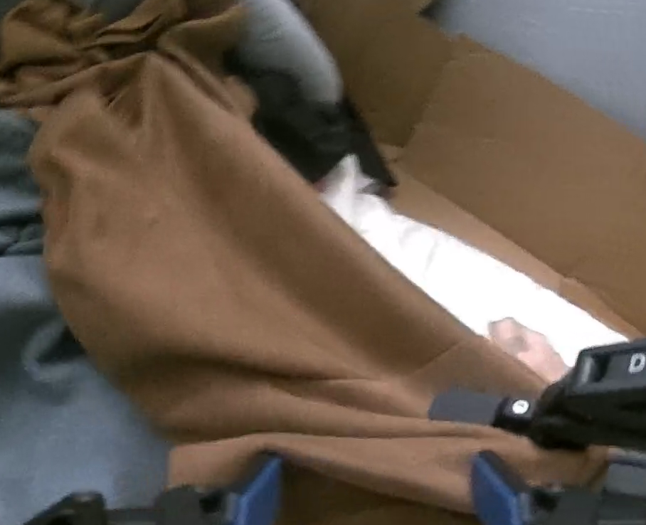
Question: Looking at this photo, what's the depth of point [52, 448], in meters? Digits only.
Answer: 0.215

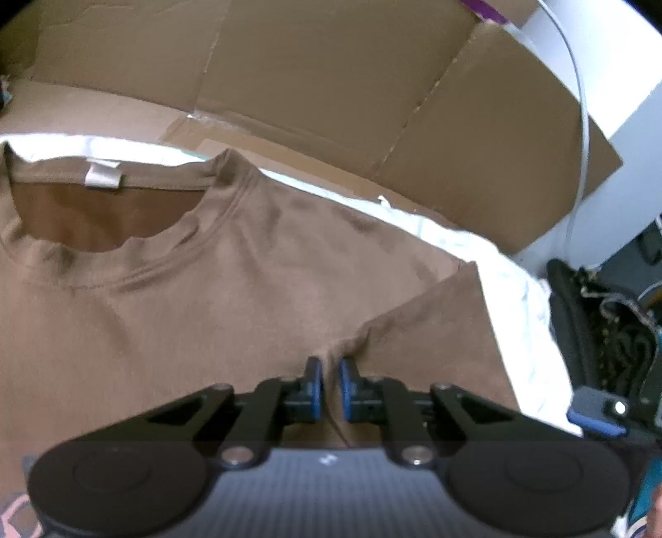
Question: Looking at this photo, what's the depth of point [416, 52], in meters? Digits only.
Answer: 0.216

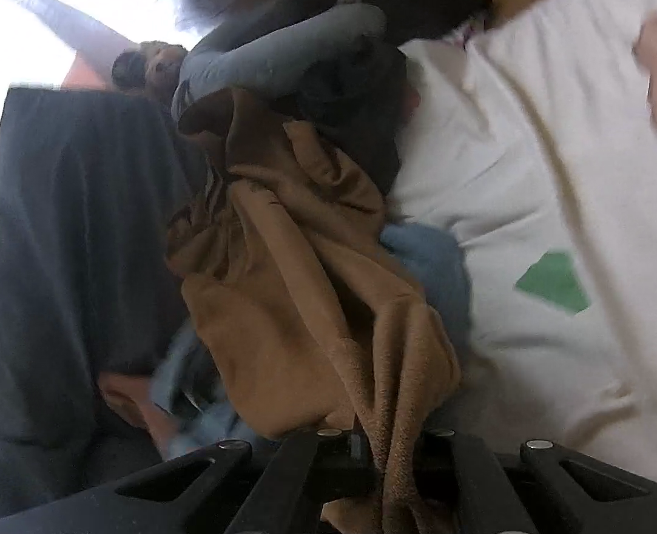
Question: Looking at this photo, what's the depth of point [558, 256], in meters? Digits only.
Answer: 0.247

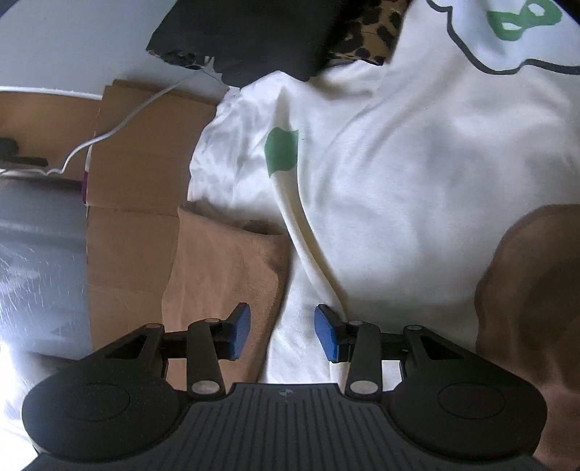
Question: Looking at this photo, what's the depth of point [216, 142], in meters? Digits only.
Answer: 0.332

